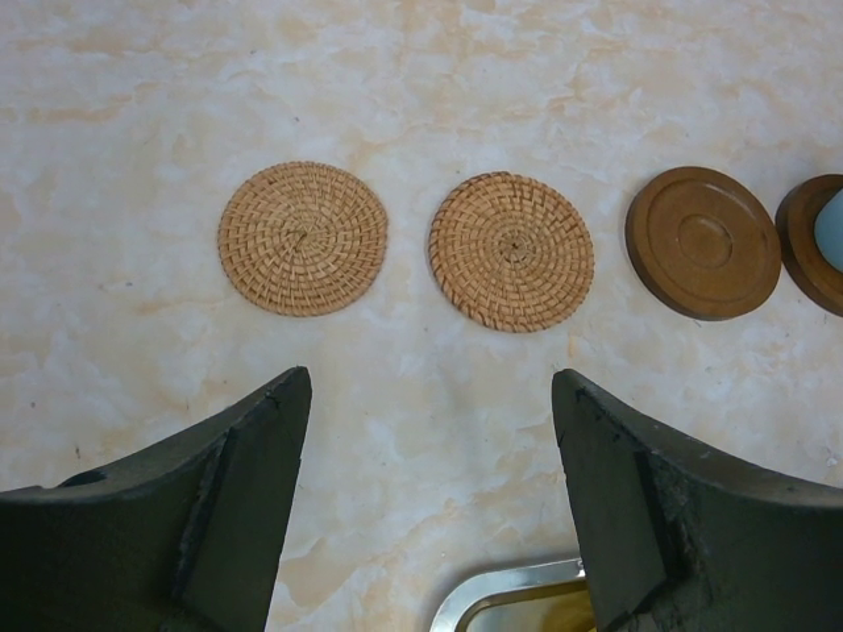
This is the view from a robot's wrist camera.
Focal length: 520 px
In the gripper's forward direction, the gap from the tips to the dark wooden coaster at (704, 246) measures 7 in.
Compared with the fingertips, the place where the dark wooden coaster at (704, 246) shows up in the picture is higher.
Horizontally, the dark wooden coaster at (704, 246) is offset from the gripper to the right.
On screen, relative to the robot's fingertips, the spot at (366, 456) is lower.
